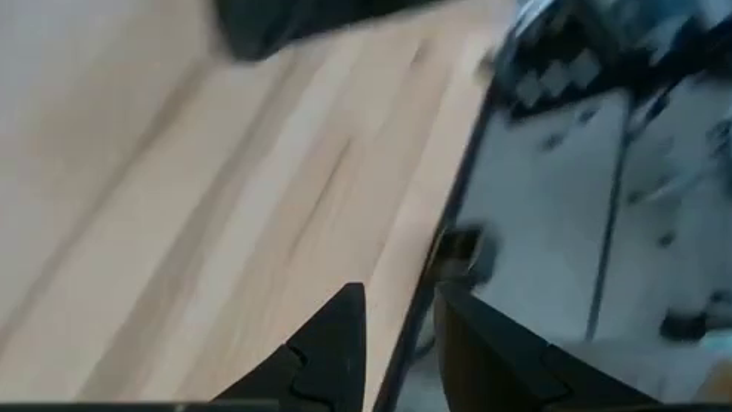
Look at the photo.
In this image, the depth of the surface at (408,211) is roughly 403 mm.
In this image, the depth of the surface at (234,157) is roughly 314 mm.
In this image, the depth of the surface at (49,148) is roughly 248 mm.
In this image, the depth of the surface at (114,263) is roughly 259 mm.
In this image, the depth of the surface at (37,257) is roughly 237 mm.
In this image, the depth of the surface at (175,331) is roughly 273 mm.
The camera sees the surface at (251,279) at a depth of 307 mm.
